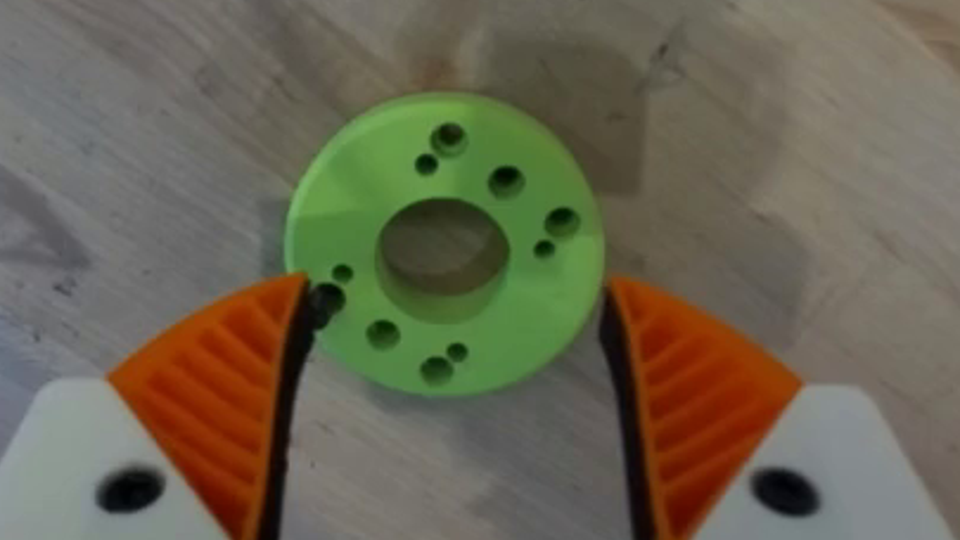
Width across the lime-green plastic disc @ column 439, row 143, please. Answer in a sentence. I'd say 7.4 cm.
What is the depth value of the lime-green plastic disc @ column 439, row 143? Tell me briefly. Roughly 23.3 cm.
